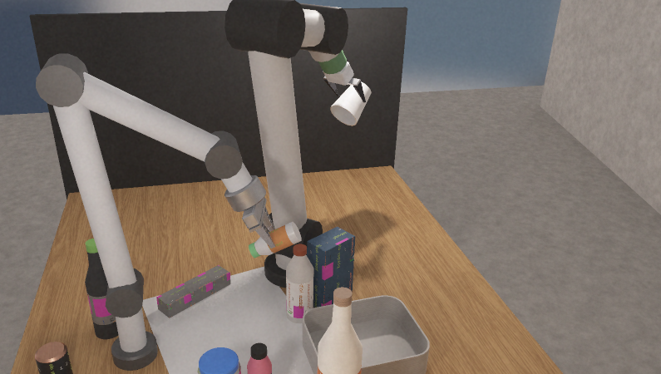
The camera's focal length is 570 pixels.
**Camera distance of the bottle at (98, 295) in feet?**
3.9 ft.

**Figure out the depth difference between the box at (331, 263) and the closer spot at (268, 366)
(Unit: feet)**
0.8 ft.

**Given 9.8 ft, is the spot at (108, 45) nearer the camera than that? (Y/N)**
Y.

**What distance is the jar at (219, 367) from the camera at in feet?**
3.3 ft.

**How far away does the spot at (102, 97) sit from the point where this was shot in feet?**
3.0 ft.

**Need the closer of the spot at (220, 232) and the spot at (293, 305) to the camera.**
The spot at (293, 305).

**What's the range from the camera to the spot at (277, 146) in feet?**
4.0 ft.

